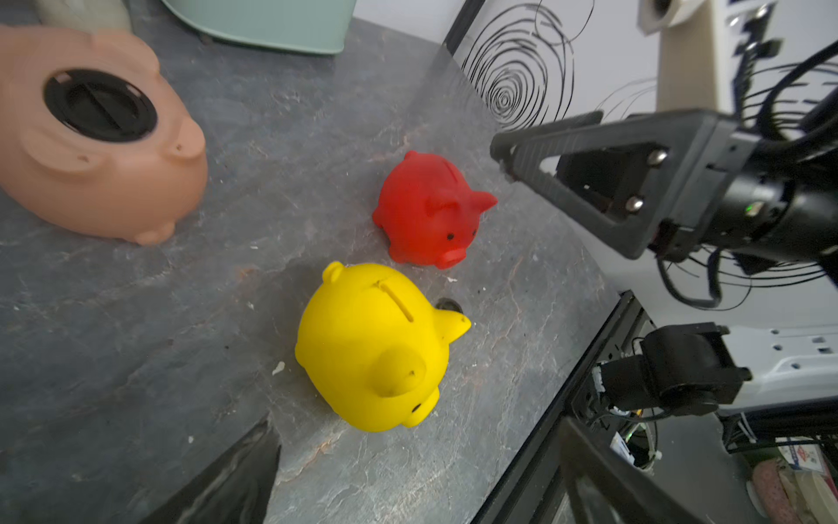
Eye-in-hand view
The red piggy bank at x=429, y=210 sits 8.2 in from the gripper's fingertips.
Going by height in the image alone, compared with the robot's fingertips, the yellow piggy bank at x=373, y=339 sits higher.
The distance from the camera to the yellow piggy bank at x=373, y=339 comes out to 7.2 in.
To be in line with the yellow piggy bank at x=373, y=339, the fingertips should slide 1.0 in left.
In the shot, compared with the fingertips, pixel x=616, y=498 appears lower.
